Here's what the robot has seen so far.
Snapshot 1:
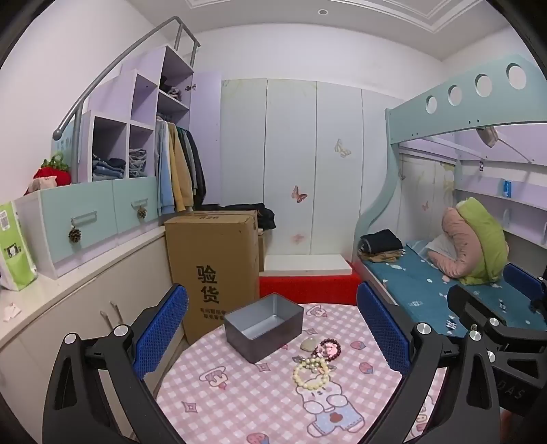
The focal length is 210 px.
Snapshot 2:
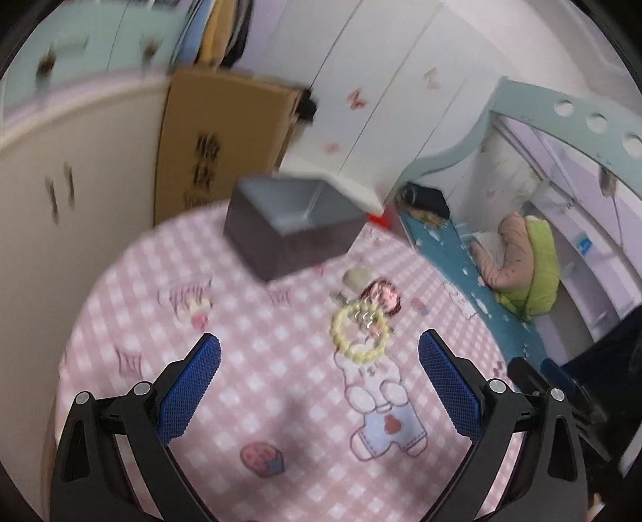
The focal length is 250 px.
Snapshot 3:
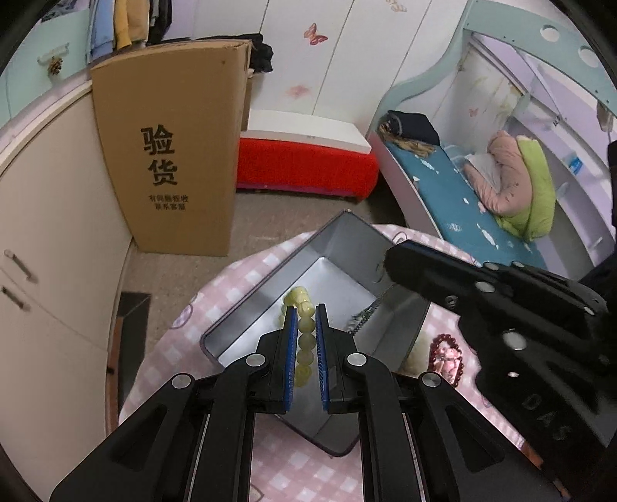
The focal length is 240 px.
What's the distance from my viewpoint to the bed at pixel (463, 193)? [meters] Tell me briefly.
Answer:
About 1.091 m from the camera.
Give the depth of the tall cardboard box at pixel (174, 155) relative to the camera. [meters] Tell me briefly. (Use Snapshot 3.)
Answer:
0.591 m from the camera.
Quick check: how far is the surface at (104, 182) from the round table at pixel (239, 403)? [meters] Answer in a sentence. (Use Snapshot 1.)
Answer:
My estimate is 0.884 m.
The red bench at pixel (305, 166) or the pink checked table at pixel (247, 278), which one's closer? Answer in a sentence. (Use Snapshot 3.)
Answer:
The pink checked table is nearer.
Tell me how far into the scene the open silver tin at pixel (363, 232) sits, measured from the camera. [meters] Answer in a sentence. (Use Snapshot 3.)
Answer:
The depth is 0.180 m.
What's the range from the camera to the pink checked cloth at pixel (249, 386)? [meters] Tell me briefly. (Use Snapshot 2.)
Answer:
0.171 m or so.
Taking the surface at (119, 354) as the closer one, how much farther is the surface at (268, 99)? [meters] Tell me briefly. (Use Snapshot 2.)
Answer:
Roughly 0.502 m.
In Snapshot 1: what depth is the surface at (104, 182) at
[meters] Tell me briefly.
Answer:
0.654 m.
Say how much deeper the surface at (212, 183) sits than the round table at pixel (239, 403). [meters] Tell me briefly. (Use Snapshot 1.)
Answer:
1.326 m, approximately.
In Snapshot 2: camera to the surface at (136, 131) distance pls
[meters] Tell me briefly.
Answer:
Around 0.564 m.
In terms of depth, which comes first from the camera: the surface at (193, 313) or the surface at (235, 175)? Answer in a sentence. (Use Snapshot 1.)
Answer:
That would be the surface at (193, 313).
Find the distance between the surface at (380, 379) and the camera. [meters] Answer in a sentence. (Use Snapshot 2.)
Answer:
I'd estimate 0.220 m.
